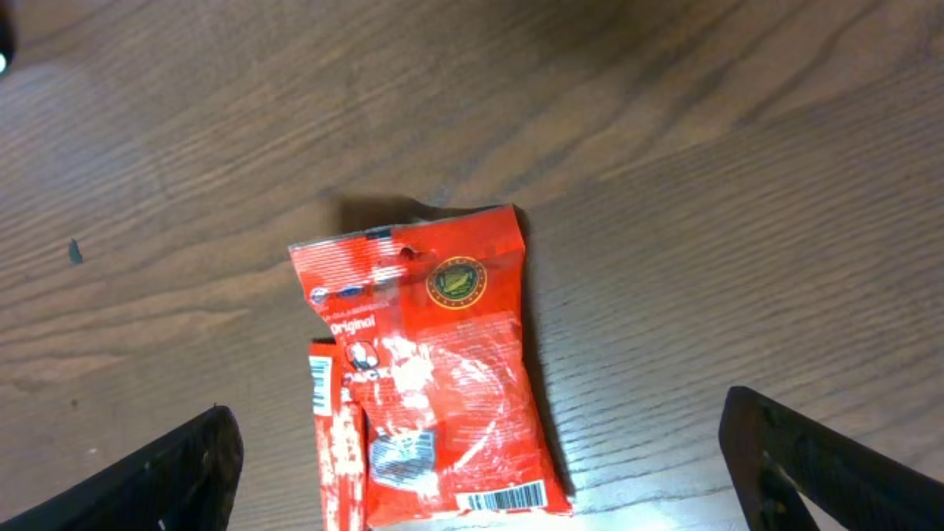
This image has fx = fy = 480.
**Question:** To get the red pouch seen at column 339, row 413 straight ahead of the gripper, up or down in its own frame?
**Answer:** down

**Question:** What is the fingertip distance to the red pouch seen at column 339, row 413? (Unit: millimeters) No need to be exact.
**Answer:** 196

